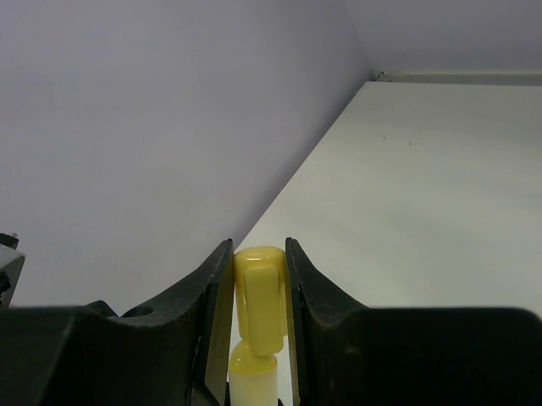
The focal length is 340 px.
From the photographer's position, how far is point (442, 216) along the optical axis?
0.432m

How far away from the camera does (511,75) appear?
0.522 m

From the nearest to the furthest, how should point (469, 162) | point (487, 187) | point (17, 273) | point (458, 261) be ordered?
point (17, 273), point (458, 261), point (487, 187), point (469, 162)

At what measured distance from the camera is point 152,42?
1.504 ft

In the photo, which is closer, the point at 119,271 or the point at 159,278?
the point at 119,271

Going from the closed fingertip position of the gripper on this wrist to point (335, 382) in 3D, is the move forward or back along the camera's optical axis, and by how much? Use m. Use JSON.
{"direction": "back", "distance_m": 0.101}

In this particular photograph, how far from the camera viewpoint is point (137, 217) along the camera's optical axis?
0.513 metres

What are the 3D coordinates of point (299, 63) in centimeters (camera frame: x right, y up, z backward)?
(4.8, 25.8, -60.7)

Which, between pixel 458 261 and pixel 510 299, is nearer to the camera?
pixel 510 299

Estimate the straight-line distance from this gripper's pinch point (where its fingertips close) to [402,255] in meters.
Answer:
0.334

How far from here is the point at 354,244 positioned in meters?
0.483

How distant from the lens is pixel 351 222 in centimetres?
50.8

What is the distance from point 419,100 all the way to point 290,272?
576 millimetres

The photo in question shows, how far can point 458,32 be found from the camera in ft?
1.739

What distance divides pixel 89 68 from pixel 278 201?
1.188 ft

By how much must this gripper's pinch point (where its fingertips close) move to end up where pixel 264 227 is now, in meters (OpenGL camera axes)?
(-0.009, -0.022, -0.461)

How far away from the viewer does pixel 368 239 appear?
1.555ft

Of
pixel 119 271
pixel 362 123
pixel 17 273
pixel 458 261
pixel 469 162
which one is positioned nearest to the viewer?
pixel 17 273

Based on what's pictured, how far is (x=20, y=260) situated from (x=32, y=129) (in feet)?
1.133

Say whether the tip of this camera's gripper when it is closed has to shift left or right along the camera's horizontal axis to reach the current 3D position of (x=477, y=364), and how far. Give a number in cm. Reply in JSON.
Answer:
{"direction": "right", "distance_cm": 2.4}

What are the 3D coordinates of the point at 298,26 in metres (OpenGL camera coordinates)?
(0.045, 0.314, -0.584)

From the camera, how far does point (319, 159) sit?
0.637m

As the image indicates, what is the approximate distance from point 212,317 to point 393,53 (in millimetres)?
698

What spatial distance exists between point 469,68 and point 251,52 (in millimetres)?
373

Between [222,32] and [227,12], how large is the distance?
3.1 cm

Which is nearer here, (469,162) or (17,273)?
(17,273)

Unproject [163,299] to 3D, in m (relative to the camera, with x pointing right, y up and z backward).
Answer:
(-0.028, -0.024, -0.085)
